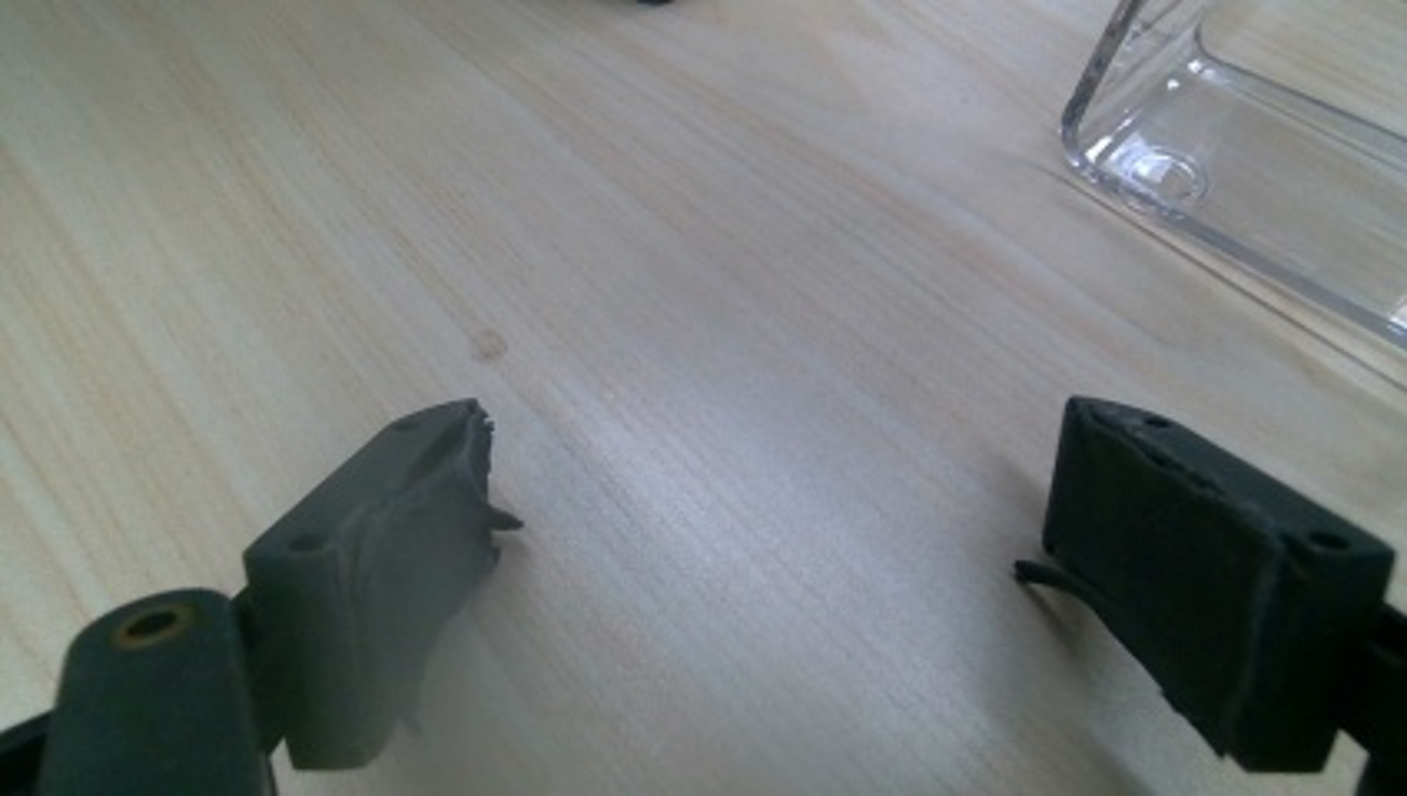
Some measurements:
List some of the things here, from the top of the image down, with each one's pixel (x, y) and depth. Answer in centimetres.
clear plastic container: [1269, 137], 13.9 cm
black object: [1262, 615], 7.0 cm
black object: [336, 621], 7.0 cm

